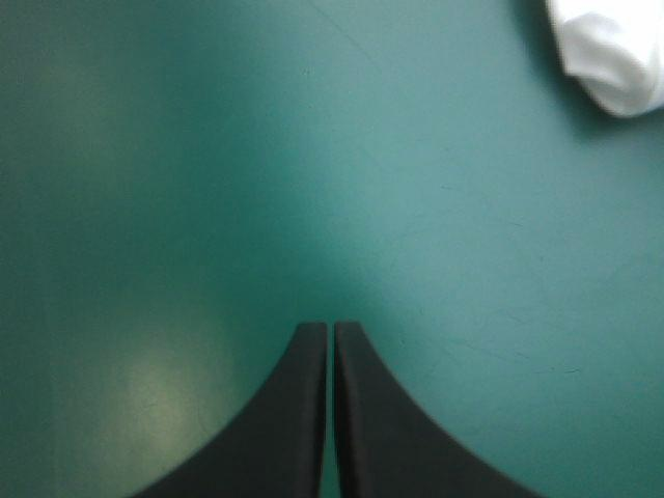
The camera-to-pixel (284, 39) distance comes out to 331mm.
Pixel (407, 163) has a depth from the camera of 316mm.
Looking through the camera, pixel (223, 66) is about 332mm away.
